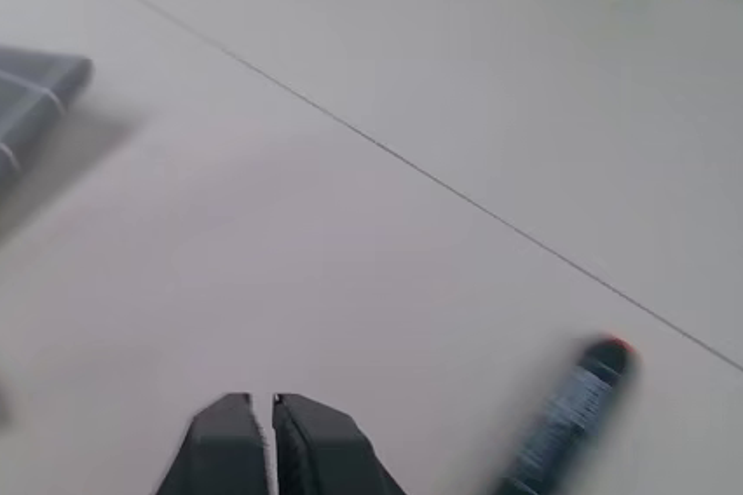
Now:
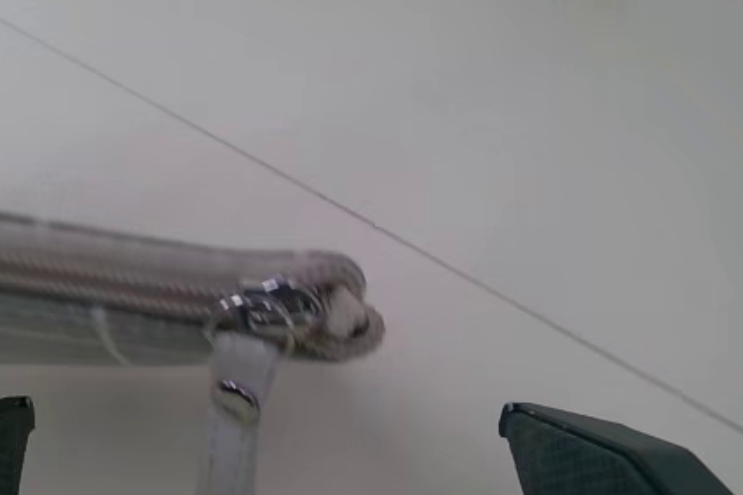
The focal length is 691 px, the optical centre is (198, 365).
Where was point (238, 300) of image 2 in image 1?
moved
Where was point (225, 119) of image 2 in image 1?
[265, 68]
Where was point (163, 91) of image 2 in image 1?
[210, 40]
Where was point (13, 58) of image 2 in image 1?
out of view
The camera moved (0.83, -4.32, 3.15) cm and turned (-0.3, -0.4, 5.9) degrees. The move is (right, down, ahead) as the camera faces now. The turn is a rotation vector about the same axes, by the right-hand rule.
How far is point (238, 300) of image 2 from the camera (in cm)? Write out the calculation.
Same point in image 1: it moved, so can't triangulate
Depth ≈ 10.1 cm
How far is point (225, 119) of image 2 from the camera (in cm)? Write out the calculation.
Same point in image 1: (265, 68)
Lens distortion: small
With the camera's turn undone = (265, 68) rotated by (0.3, 0.4, -5.9) degrees = (239, 58)
Shift in y = 58 - 119 = -61 px
Pixels from centre = 58 - 365 = -307 px
Depth = (focal length * move down - pixels from centre * move ahead) / shift = (691 * (-4.32) - (-307) * 3.15) / (-61) = (-2985.12 - (-967.05)) / (-61) = -2018.07 / (-61) = 33.1 cm
